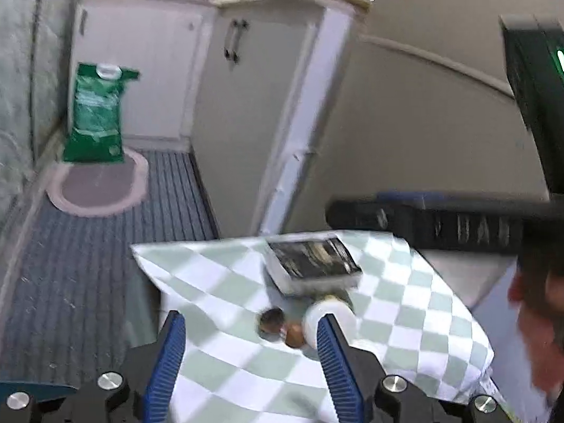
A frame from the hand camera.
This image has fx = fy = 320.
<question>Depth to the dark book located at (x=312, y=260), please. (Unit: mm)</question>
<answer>~266 mm</answer>
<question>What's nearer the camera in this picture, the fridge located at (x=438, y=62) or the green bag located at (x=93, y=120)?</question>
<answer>the fridge</answer>
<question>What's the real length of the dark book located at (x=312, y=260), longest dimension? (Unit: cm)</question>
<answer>~7.5 cm</answer>
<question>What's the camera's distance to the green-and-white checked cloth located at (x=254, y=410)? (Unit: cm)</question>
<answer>~17.3 cm</answer>
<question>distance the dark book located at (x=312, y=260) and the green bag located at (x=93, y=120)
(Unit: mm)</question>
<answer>~1217 mm</answer>
